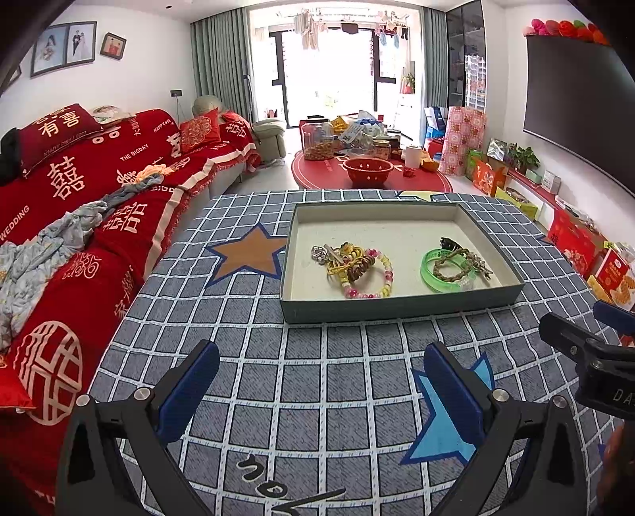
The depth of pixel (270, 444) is sixteen centimetres.
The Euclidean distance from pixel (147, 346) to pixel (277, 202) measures thirty-six centimetres.
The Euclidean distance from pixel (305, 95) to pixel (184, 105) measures two hundred forty-seven centimetres.
